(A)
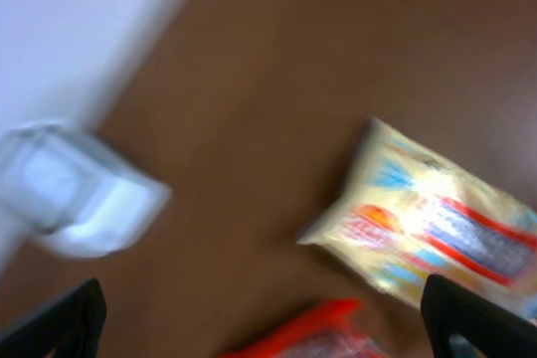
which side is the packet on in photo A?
Right.
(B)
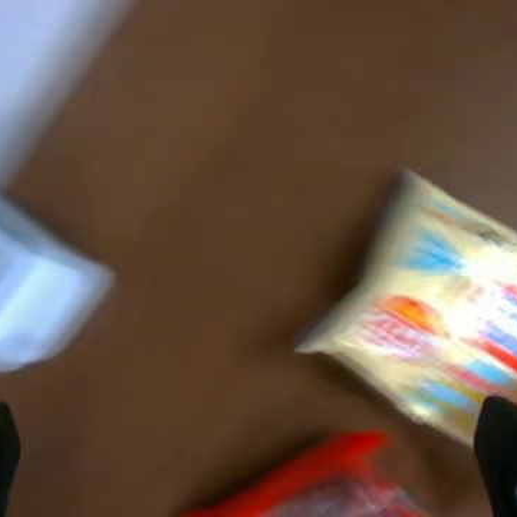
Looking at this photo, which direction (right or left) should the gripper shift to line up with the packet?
Right.
